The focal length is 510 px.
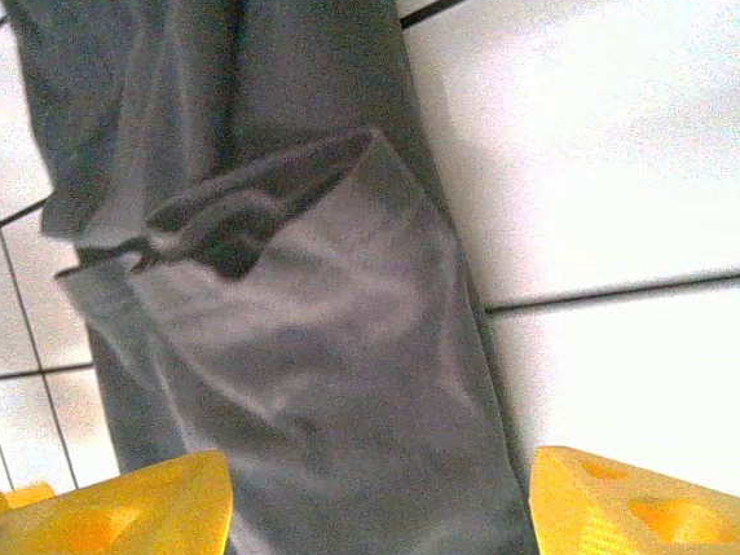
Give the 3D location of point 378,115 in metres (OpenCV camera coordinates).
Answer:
(0.003, -0.052, 0.167)

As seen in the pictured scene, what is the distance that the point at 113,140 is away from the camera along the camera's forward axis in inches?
9.06

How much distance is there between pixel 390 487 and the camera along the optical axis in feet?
0.59

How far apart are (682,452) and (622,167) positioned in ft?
0.28

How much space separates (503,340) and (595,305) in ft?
0.10

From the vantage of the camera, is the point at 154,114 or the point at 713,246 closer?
the point at 713,246

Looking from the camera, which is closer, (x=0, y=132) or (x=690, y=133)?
(x=690, y=133)

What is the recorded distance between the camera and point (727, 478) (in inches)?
5.74

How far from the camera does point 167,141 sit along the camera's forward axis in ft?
0.65

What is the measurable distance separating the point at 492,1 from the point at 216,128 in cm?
10.2

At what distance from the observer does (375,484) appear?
0.18m

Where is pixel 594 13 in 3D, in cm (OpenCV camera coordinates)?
(6.2, -7.3, 14.2)

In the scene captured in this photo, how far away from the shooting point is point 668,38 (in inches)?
5.32

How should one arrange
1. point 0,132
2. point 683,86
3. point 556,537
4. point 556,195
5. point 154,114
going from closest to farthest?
point 556,537 < point 683,86 < point 556,195 < point 154,114 < point 0,132

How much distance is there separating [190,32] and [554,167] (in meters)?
0.14

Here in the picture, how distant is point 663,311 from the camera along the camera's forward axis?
147 millimetres

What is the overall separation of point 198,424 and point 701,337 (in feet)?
0.62

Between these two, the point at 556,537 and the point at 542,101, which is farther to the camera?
the point at 542,101

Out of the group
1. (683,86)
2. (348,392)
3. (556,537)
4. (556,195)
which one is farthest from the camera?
(348,392)

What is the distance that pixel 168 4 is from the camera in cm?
19.2

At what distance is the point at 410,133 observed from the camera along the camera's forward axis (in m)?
0.17

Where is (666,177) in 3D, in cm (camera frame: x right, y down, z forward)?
(8.2, -2.7, 14.1)

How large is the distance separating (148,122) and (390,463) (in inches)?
6.43
